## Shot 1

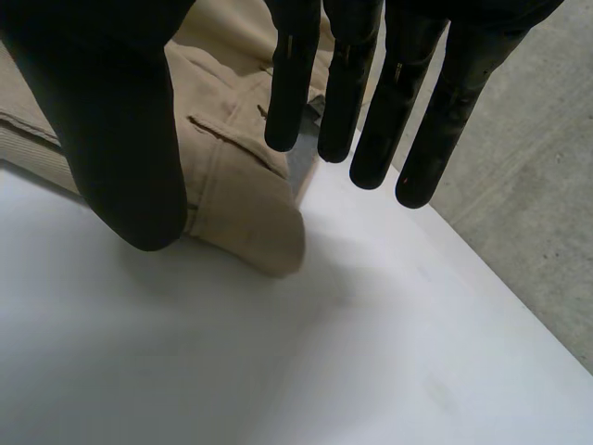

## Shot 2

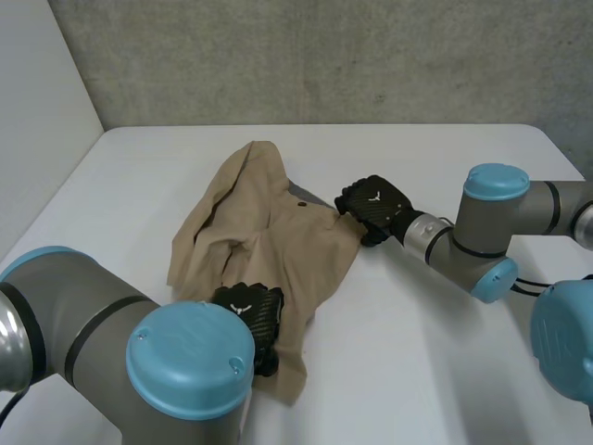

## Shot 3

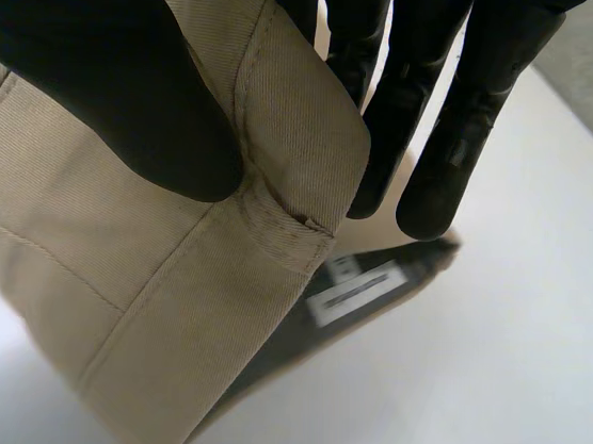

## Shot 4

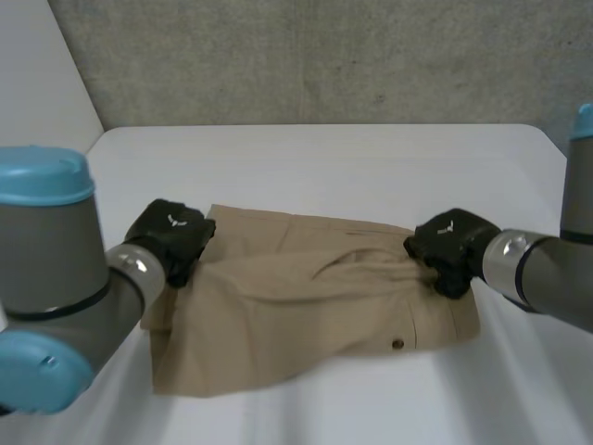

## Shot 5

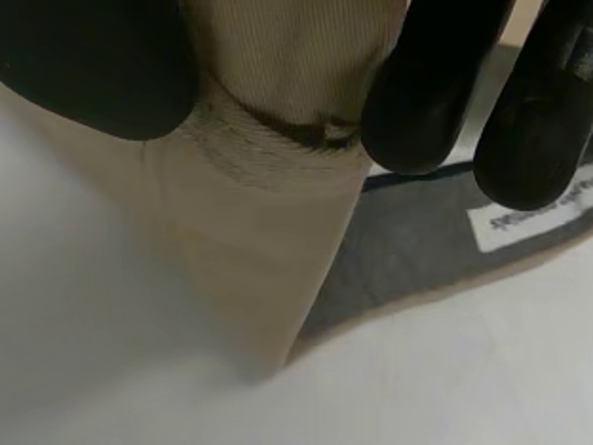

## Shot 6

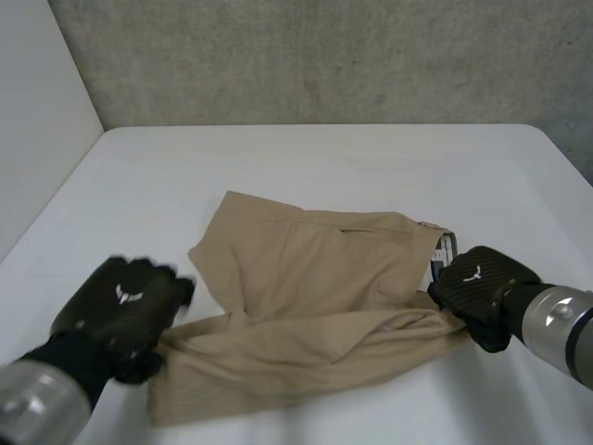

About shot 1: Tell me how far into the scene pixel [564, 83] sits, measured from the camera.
about 44.9 centimetres

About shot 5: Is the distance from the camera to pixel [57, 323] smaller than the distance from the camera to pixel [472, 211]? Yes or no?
yes

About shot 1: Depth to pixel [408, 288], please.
about 21.9 centimetres

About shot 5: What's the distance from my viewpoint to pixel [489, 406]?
about 27.3 centimetres

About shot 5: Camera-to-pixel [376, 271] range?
about 26.3 centimetres

